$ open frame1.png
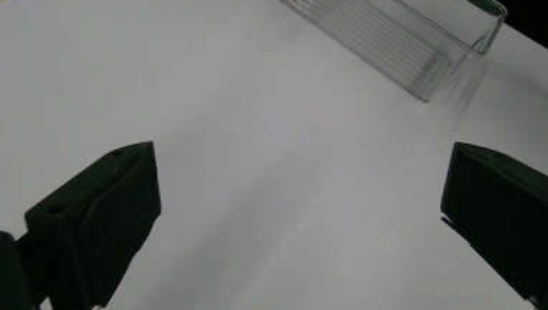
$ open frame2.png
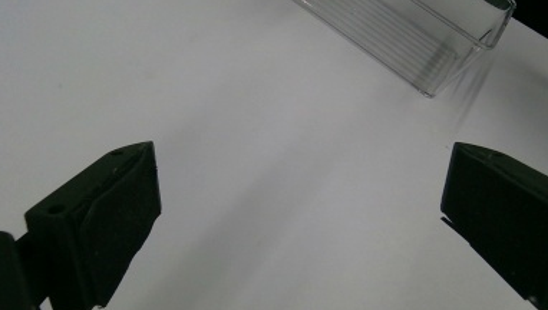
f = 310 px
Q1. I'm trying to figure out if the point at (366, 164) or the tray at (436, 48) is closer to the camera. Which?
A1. The point at (366, 164)

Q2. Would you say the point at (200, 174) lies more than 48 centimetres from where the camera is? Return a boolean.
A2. False

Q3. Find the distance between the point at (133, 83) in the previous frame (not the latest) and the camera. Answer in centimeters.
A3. 26 centimetres

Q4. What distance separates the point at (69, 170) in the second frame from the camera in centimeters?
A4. 21 centimetres

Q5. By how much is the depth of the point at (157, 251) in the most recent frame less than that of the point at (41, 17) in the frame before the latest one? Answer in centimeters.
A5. 7 centimetres

